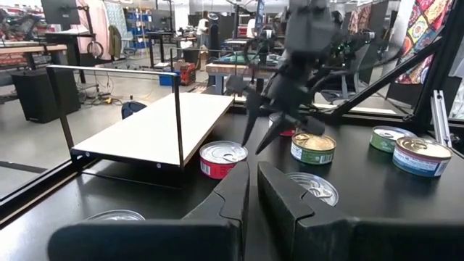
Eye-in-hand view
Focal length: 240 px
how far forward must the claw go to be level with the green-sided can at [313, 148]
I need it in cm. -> around 30.7 centimeters
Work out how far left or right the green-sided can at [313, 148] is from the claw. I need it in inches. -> 5.4 inches right
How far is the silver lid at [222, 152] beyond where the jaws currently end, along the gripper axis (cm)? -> around 27.6 centimeters
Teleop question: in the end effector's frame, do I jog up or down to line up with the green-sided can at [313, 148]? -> down
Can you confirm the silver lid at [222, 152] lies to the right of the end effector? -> no
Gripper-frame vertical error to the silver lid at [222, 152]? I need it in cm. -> 11.7 centimeters down
